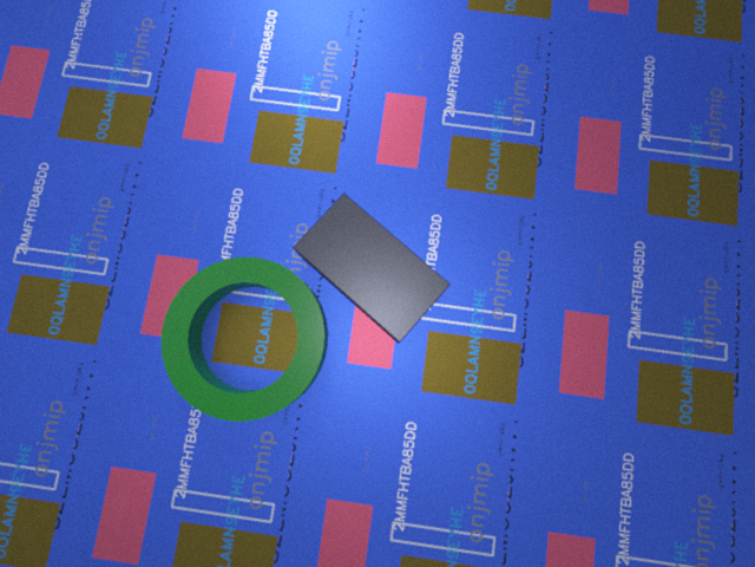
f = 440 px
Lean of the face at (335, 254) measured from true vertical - 90°
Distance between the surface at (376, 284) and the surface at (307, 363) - 7.2 centimeters
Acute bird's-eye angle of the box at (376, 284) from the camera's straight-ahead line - 46°
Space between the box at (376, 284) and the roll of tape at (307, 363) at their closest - 1.2 centimeters
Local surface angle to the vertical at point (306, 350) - 90°
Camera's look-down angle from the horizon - 82°
